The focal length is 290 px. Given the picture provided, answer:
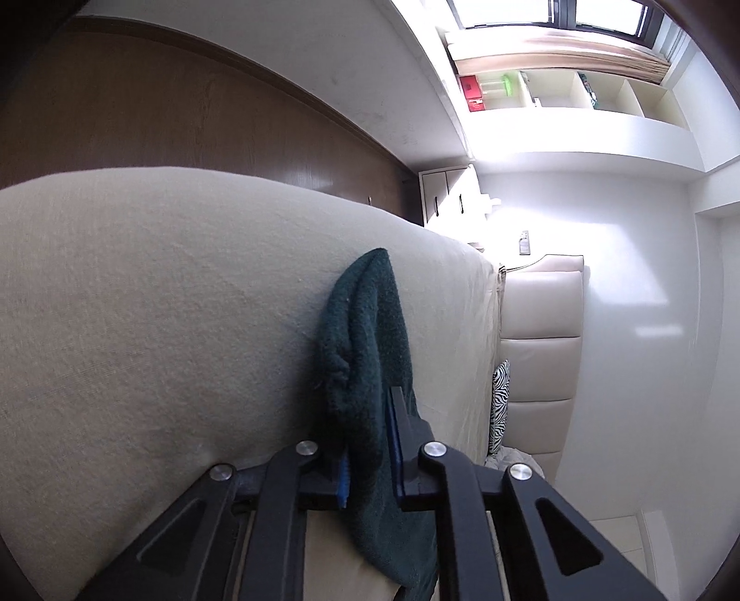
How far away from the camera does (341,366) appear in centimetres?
9.4

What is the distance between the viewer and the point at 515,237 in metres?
1.648

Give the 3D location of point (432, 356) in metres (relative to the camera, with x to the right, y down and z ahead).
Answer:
(0.054, 0.031, 0.246)

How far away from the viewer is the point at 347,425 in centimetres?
8.9

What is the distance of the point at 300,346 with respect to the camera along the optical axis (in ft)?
0.313

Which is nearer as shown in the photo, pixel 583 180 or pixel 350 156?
pixel 350 156

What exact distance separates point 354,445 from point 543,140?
1791mm

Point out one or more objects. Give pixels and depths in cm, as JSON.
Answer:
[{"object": "brown wooden panel", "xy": [184, 115], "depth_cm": 42.0}]

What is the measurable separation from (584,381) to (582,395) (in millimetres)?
111

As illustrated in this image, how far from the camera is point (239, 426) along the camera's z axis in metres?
0.073

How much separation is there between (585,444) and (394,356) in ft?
7.882

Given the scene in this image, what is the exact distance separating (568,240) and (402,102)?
53.87 inches

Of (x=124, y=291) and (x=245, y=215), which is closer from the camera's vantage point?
(x=124, y=291)

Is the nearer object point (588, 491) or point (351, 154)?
point (351, 154)

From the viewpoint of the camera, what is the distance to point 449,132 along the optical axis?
107.6cm

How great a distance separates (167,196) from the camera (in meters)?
0.053

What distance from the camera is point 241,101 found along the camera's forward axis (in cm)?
55.2

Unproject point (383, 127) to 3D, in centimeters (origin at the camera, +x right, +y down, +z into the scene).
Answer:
(5.7, -84.6, 104.3)
